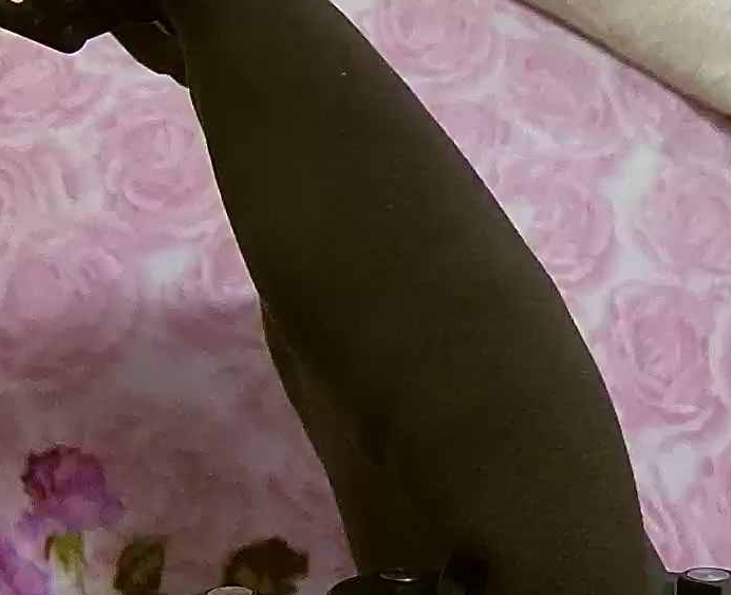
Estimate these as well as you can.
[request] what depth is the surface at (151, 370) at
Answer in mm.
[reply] 451
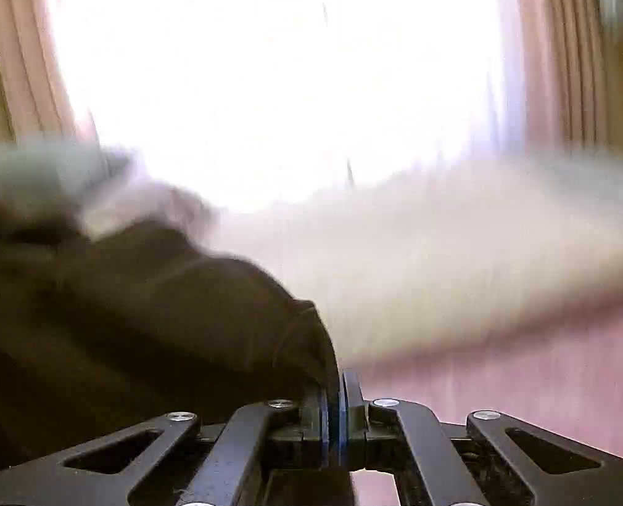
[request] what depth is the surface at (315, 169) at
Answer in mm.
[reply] 1715
